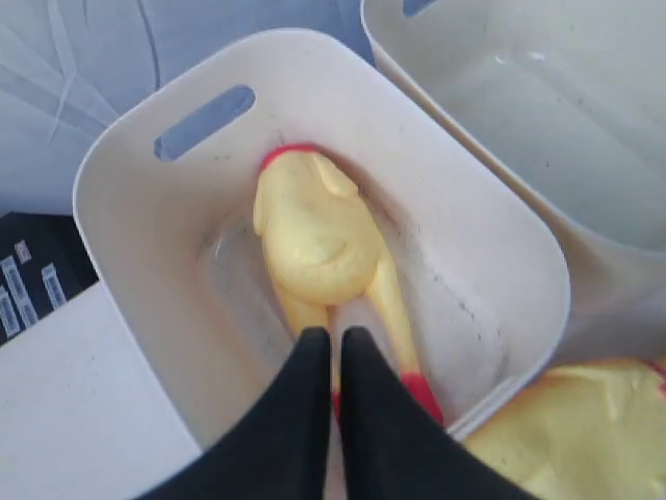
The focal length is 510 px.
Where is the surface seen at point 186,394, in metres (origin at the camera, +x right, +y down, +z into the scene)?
(-0.067, 0.077, 0.237)

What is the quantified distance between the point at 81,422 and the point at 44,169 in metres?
0.272

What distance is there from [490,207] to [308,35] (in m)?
0.148

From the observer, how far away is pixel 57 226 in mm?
717

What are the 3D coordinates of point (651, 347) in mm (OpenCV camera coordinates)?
(204, 77, 330)

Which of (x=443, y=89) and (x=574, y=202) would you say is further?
(x=443, y=89)

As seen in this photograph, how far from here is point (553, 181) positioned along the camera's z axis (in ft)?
1.300

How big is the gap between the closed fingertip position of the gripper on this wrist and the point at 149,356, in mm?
146

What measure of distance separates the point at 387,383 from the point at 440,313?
27.9cm

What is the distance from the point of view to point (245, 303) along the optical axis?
0.389m

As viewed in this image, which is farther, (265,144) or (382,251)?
(265,144)

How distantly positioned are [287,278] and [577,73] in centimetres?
29.0

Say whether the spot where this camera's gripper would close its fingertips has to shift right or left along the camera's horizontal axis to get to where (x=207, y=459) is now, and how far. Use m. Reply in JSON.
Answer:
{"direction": "left", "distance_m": 0.018}

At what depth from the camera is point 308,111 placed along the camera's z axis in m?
0.361

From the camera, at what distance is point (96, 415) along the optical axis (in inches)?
14.97

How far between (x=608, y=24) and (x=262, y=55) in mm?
244

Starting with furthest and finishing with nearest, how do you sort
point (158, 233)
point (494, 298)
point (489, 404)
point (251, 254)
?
1. point (251, 254)
2. point (158, 233)
3. point (494, 298)
4. point (489, 404)

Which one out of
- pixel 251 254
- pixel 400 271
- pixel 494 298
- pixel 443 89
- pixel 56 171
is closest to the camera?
pixel 494 298

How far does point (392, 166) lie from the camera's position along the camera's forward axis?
332 millimetres

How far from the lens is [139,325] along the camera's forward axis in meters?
0.250

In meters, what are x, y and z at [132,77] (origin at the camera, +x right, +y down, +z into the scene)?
(-0.180, -0.134, 0.466)

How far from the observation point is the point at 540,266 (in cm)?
22.6

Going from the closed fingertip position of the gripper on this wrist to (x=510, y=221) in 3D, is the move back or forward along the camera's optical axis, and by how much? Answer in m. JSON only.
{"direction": "forward", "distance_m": 0.120}

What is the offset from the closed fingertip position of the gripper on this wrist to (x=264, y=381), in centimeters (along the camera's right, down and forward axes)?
(-4.8, 7.7, 23.9)

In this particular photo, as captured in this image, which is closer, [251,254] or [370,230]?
[370,230]

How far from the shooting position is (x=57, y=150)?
0.508 metres

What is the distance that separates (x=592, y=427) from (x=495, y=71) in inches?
11.72
